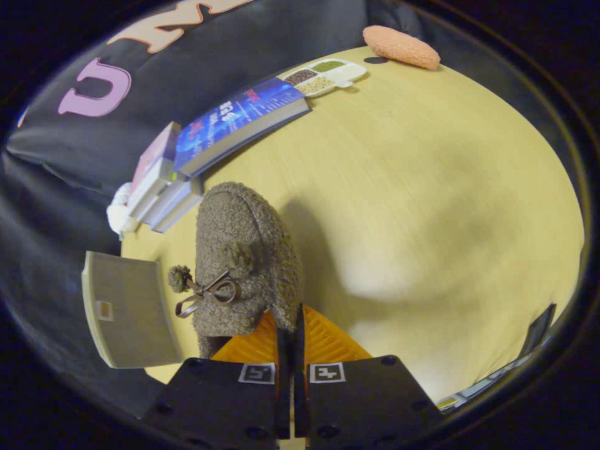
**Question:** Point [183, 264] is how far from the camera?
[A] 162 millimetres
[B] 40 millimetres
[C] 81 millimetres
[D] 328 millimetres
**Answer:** D

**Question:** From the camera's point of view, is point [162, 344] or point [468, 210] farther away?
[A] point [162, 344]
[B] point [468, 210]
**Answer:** A

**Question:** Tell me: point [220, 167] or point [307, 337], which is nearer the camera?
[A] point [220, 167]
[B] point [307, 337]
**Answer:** B

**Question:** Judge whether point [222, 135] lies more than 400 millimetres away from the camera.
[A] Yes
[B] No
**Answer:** B

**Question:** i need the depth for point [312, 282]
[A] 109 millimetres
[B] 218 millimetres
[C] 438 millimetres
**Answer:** B

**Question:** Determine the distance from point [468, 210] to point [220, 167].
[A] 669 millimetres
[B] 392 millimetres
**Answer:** B

